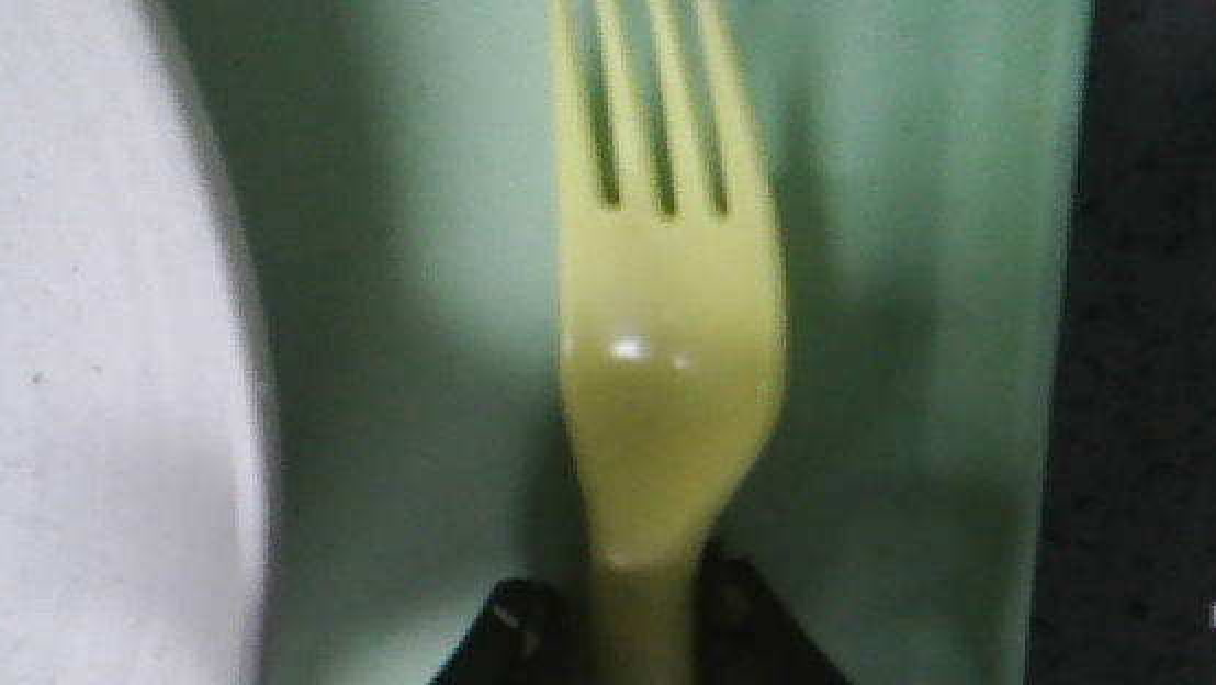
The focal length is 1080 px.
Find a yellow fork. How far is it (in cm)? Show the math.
Pixel: (670, 288)
Edges: (571, 437), (768, 431)
Size in pixels = √((768 - 571)² + (437 - 431)²) = 197 px
Real size ≈ 2.0 cm
Depth = focal length × real size / size in pixels = 1080 × 2.0 / 197 = 11.0 cm
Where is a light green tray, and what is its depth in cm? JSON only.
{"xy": [354, 1], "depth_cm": 11.1}
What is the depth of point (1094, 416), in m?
0.117
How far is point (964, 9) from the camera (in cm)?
10.5
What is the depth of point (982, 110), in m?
0.106
